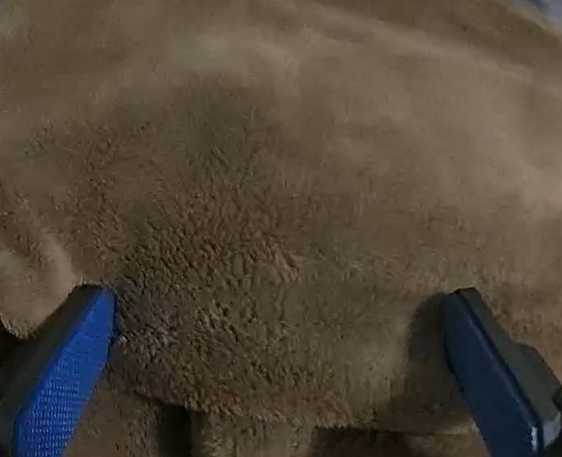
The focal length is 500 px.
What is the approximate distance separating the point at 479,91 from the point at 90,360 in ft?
0.457

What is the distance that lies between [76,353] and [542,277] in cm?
11.2

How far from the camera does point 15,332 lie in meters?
0.092

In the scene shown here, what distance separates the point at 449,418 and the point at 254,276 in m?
0.057

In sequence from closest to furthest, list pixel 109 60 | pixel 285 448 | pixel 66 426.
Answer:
pixel 66 426, pixel 285 448, pixel 109 60

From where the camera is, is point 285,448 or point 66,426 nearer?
point 66,426

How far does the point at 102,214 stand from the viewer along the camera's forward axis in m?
0.110

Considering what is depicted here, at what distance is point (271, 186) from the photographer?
0.114 meters

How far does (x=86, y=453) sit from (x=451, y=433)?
3.31 inches

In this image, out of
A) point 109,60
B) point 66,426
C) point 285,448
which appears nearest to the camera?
point 66,426

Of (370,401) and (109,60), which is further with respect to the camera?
(109,60)

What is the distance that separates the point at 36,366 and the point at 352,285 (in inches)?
2.70

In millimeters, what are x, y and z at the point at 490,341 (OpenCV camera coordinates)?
(41, 24, 90)

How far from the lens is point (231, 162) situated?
11.5 cm

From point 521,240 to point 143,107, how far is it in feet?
0.346

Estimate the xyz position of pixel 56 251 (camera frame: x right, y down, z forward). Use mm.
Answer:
(-51, 7, 104)

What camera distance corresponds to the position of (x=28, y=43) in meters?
0.128

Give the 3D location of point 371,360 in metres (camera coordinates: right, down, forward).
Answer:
(0.020, 0.030, 0.106)

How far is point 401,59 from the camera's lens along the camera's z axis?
0.148m

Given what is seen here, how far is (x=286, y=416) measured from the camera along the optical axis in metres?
0.101

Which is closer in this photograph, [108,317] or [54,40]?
[108,317]

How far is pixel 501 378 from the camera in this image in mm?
81

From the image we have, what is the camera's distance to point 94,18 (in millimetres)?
135
